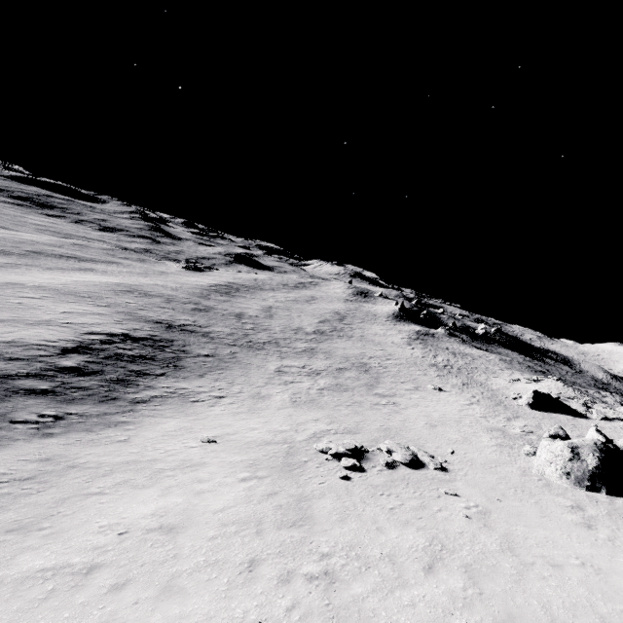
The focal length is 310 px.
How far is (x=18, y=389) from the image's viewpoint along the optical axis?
1755cm

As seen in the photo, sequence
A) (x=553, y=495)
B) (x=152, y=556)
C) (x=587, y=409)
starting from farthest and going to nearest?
(x=587, y=409) > (x=553, y=495) > (x=152, y=556)

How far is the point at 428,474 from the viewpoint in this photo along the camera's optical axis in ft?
52.1

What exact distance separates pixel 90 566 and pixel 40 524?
9.27 ft

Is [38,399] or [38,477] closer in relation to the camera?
[38,477]

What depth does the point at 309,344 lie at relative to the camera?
52375 mm

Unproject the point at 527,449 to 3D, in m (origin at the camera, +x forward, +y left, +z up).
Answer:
(19.89, -13.77, -8.80)

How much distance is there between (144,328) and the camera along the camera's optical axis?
35844mm

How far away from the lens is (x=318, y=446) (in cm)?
1770

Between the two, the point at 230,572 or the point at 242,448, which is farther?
the point at 242,448

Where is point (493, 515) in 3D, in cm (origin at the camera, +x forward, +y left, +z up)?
(1240, -723, -812)

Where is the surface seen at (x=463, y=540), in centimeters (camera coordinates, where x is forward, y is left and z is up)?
(1061, -519, -781)

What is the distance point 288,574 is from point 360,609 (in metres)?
2.08

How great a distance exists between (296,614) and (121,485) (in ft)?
28.3

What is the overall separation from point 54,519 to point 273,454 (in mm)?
9141

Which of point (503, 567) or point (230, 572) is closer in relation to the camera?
point (230, 572)

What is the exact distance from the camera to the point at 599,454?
53.2 feet

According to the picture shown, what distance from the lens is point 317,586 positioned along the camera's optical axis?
8281 millimetres

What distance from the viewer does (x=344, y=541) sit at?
10164mm

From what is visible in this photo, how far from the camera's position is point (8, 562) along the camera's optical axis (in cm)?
825

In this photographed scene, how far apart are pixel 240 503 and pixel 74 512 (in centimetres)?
548

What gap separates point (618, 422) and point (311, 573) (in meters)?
39.8

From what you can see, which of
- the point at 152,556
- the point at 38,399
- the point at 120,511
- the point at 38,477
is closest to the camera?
the point at 152,556
